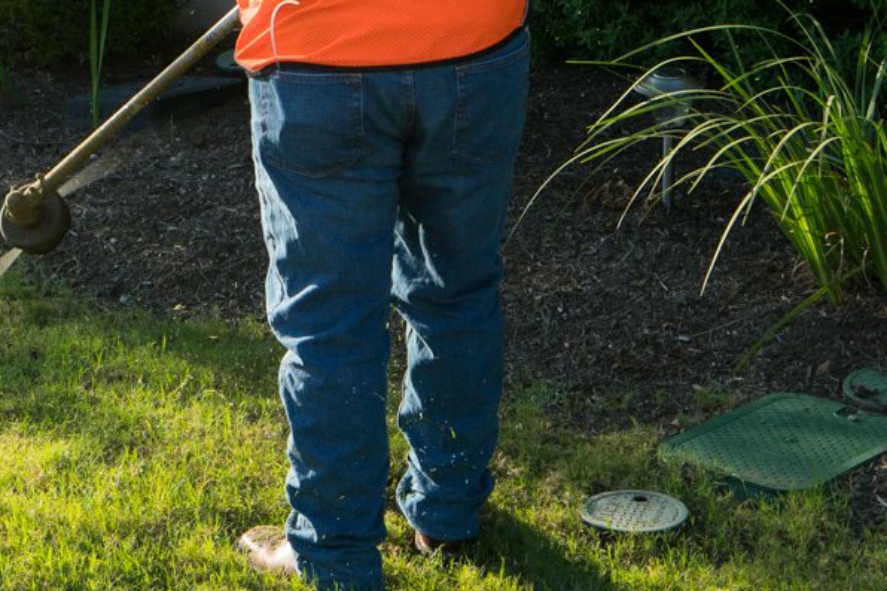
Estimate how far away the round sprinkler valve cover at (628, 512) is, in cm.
375.4
